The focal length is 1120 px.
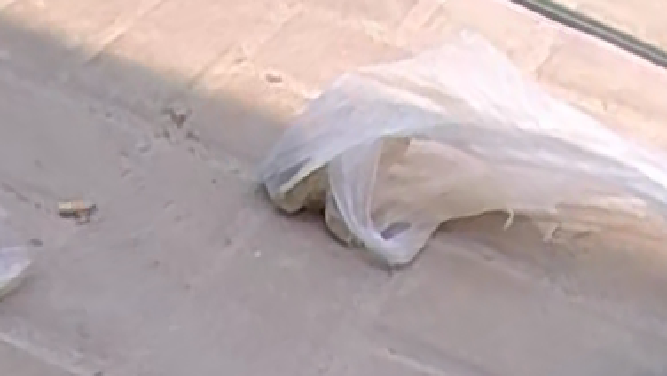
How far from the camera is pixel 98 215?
2.625 ft

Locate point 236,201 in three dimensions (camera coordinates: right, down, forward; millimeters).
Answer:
(-70, 10, 814)

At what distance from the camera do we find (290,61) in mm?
945

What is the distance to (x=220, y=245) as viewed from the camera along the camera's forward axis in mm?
782

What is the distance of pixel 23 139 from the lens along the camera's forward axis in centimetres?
85.6

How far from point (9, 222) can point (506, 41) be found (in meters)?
0.439

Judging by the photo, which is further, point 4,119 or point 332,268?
point 4,119

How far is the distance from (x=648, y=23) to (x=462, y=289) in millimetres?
376

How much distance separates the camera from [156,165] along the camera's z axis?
33.28 inches

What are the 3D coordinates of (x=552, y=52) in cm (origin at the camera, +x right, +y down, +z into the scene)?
(18.6, -11.5, 96.9)

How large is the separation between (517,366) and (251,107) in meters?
0.304

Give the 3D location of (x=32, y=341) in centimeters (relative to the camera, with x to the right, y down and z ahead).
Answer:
(-19.5, 10.0, 72.0)

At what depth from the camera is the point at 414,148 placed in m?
0.759

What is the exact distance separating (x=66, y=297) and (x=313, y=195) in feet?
0.596

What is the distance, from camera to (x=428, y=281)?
0.764 m

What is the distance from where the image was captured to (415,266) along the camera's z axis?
0.772 meters

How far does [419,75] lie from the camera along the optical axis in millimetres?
789

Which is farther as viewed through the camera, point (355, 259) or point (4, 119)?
point (4, 119)

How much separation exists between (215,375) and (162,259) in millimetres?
108

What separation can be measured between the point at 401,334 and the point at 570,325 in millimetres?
115
